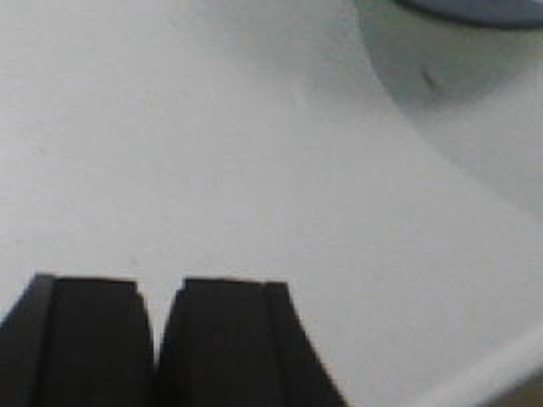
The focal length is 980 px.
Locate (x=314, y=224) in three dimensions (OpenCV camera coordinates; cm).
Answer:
(1.5, 0.7, 35.8)

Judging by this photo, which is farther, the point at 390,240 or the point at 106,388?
the point at 390,240

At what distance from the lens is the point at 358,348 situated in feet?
1.121

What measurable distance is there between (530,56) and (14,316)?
10.53 inches

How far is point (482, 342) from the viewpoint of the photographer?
0.344 meters

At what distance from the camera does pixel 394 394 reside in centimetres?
33.6

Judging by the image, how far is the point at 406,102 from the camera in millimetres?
378

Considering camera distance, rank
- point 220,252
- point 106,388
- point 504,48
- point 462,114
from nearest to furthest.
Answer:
1. point 106,388
2. point 504,48
3. point 220,252
4. point 462,114

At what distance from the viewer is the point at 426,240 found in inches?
14.08

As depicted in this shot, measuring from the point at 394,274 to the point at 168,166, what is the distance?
0.297 ft

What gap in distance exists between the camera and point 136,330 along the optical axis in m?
0.104

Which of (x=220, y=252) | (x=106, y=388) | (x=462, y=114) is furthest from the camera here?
(x=462, y=114)

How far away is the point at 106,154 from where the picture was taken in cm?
36.7

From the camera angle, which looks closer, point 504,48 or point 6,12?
point 504,48

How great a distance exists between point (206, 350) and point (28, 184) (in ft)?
0.901

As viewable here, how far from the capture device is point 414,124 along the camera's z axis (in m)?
0.375

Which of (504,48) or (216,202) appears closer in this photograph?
(504,48)

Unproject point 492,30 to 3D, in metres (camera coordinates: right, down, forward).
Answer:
(0.070, -0.055, 0.320)

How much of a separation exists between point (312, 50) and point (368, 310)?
0.106m

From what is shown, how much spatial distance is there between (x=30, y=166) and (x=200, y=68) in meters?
0.077

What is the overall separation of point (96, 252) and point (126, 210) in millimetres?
19

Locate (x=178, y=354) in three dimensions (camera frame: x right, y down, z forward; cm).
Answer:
(-1.0, 1.6, 10.4)

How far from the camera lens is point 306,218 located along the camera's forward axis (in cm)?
35.9
